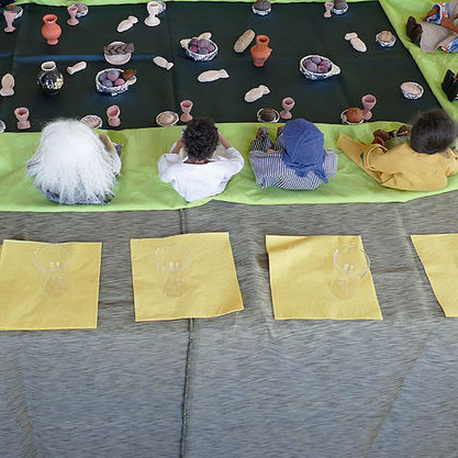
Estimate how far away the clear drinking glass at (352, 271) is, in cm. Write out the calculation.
Edge pixels: (346, 243), (346, 299)
Actual span ≈ 19.3 cm
Span in the image = 299 − 243 = 56 px
Focal length ≈ 650 px
Depth = focal length × actual span ÷ span in the image = 650 × 19.3 ÷ 56 = 224.0 cm
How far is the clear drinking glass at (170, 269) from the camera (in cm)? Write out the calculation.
Edge pixels: (171, 243), (171, 296)
Actual span ≈ 18.5 cm
Span in the image = 296 − 243 = 53 px
Depth = focal length × actual span ÷ span in the image = 650 × 18.5 ÷ 53 = 226.9 cm
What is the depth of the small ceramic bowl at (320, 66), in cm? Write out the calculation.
Edge pixels: (298, 69), (340, 69)
Actual span ≈ 20.2 cm
Span in the image = 340 − 298 = 42 px
Depth = focal length × actual span ÷ span in the image = 650 × 20.2 ÷ 42 = 312.6 cm
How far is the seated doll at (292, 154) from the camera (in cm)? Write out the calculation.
Edge pixels: (248, 154), (337, 154)
Actual span ≈ 34.9 cm
Span in the image = 337 − 248 = 89 px
Depth = focal length × actual span ÷ span in the image = 650 × 34.9 ÷ 89 = 254.9 cm
